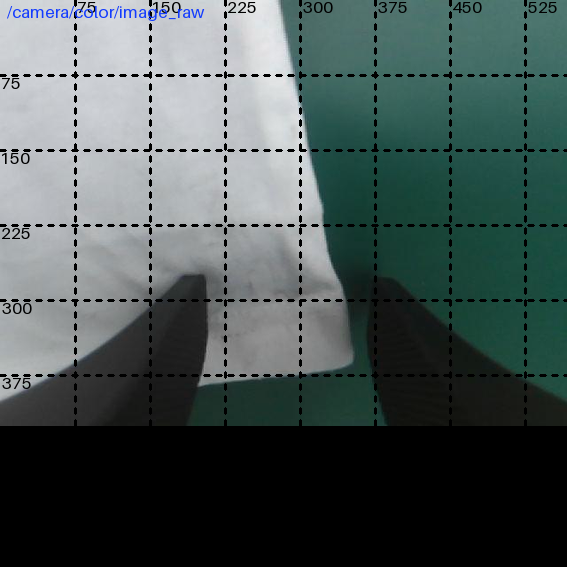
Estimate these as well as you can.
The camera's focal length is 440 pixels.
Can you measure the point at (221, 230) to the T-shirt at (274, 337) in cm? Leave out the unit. 4.0
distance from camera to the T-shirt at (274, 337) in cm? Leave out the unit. 12.6
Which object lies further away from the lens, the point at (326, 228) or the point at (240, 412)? point at (240, 412)
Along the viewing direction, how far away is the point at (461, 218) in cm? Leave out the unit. 11.5
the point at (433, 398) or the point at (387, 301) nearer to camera point at (433, 398)
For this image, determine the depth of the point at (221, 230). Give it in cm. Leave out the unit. 10.7
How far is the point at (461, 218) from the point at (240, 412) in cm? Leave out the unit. 9.1
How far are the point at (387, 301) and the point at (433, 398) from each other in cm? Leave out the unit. 3.1
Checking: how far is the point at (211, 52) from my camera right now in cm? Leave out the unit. 8.7
